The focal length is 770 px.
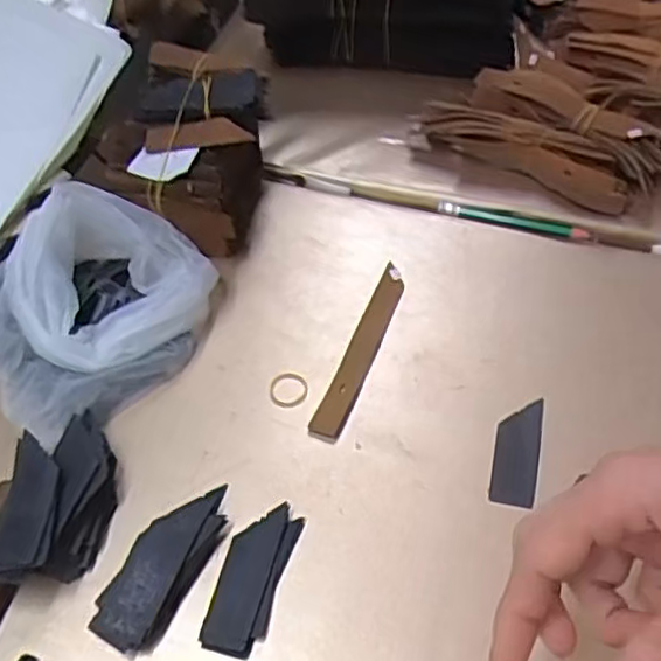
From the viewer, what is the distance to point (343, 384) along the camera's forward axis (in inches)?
16.81

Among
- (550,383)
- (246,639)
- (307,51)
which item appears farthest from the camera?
(307,51)

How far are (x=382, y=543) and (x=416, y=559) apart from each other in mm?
18

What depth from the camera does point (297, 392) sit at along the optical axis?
1.391ft

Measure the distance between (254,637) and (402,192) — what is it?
0.307 m

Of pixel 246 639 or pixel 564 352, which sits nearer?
pixel 246 639

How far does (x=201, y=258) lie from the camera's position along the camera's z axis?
47.0 cm

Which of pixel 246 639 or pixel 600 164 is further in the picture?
pixel 600 164

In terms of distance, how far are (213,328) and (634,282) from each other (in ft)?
0.851

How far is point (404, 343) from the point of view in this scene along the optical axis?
1.451ft

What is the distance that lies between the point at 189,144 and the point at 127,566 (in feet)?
0.811

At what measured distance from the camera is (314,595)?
0.354 meters

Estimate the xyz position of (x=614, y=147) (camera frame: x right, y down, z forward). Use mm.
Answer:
(181, -116, 486)

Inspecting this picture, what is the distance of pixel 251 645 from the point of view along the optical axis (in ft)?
1.119

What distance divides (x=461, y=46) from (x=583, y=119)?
0.118 m

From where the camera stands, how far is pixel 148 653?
34.1 centimetres

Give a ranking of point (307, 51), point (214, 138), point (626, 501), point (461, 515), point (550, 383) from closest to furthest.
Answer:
point (626, 501)
point (461, 515)
point (550, 383)
point (214, 138)
point (307, 51)

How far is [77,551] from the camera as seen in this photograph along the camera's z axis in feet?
1.186

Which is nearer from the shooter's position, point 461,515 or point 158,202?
point 461,515

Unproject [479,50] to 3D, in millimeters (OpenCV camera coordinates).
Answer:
(110, -206, 569)

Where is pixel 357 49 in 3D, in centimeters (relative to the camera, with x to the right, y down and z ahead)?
(2.1, -21.1, 58.5)

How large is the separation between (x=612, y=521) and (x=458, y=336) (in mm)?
212

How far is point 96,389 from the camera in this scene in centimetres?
40.9
